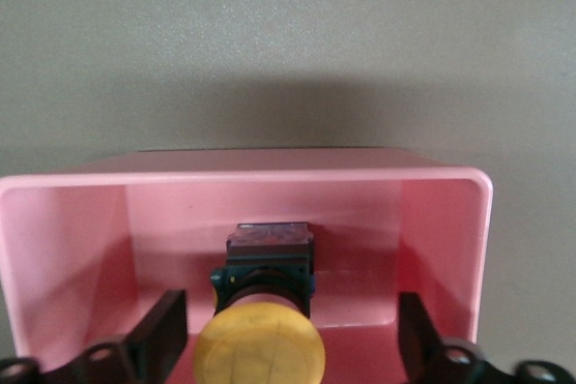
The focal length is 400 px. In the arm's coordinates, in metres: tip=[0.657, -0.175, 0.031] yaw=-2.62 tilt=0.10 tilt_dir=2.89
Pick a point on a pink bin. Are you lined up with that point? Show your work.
Pink bin: at (238, 177)
Going straight down, the gripper lands at: (296, 305)
Error right in the picture ~ -0.016 m
Error up in the picture ~ 0.062 m
Picture right, in the arm's axes = (cos(yaw), sin(yaw)) = (cos(-2.62), sin(-2.62)) = (-0.867, -0.498)
Picture up, in the arm's axes = (-sin(yaw), cos(yaw)) = (0.498, -0.867)
Move = error right * picture right + error up * picture up = -0.016 * (-0.867, -0.498) + 0.062 * (0.498, -0.867) = (0.045, -0.046) m
Goal = tip + move = (0.657, -0.175) + (0.045, -0.046) = (0.702, -0.221) m
Length of the move = sqrt(0.045**2 + (-0.046)**2) = 0.064 m
Lined up (within 0.02 m)? 0.064 >= 0.02, so no
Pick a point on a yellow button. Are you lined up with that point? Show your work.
Yellow button: at (260, 356)
Going straight down, the gripper lands at: (296, 305)
Error right in the picture ~ -0.011 m
Error up in the picture ~ 0.013 m (measured in the arm's xy plane; from this camera angle, the point appears below the landing spot)
Picture right, in the arm's axes = (cos(yaw), sin(yaw)) = (cos(-2.62), sin(-2.62)) = (-0.867, -0.498)
Picture up, in the arm's axes = (-sin(yaw), cos(yaw)) = (0.498, -0.867)
Move = error right * picture right + error up * picture up = -0.011 * (-0.867, -0.498) + 0.013 * (0.498, -0.867) = (0.016, -0.006) m
Goal = tip + move = (0.657, -0.175) + (0.016, -0.006) = (0.673, -0.181) m
Length of the move = sqrt(0.016**2 + (-0.006)**2) = 0.017 m
Lined up (within 0.02 m)? 0.017 < 0.02, so yes
